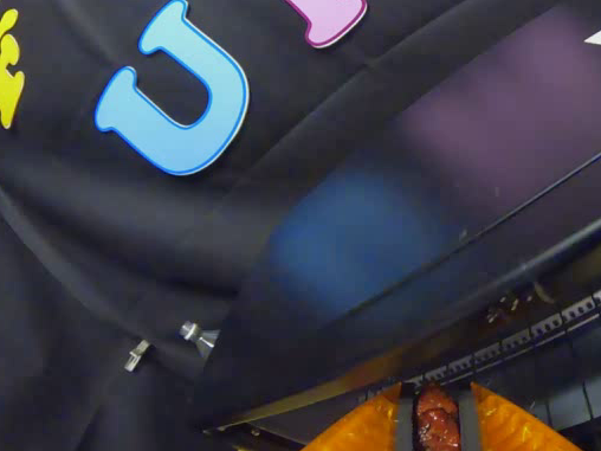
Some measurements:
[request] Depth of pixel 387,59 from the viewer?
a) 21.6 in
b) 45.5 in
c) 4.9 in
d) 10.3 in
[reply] a) 21.6 in
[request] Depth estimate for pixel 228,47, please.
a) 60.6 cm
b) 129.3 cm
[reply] a) 60.6 cm
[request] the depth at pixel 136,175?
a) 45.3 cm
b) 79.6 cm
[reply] b) 79.6 cm
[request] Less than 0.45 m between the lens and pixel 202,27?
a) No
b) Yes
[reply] a) No
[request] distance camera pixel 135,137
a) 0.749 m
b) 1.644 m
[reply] a) 0.749 m
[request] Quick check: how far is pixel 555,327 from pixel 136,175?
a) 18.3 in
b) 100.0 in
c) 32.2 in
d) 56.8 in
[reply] c) 32.2 in
